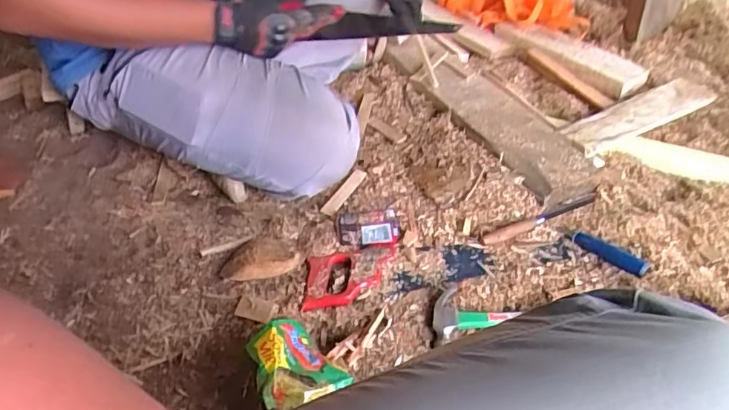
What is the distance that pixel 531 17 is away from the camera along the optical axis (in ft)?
4.026

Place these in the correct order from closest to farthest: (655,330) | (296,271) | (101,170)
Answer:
(655,330) → (296,271) → (101,170)

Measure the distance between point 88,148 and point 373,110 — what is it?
0.563m

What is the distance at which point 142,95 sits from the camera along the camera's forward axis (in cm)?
89.3

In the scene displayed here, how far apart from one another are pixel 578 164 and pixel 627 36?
0.491 m

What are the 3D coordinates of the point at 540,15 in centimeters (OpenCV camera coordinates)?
(38.6, -41.6, 123.6)

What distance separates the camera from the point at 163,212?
93.1cm

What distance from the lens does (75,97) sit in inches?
37.21

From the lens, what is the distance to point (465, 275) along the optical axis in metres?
0.793

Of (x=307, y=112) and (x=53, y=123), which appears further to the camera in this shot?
(x=53, y=123)

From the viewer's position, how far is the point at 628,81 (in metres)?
1.101

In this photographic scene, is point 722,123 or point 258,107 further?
point 722,123

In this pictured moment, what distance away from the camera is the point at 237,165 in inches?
31.98

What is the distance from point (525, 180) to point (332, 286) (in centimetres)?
34.5

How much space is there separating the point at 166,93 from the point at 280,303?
37.3cm

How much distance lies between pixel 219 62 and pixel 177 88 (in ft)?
0.258

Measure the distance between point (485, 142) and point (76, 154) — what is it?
2.548 ft

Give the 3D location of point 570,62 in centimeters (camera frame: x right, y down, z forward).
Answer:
(42.2, -29.2, 114.9)

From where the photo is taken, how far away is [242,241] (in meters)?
0.858

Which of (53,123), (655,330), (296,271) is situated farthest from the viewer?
(53,123)

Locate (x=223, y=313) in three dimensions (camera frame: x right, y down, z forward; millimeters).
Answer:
(-193, 147, 765)

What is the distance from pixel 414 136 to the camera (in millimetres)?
1007

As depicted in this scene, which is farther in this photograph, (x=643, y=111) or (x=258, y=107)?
(x=643, y=111)
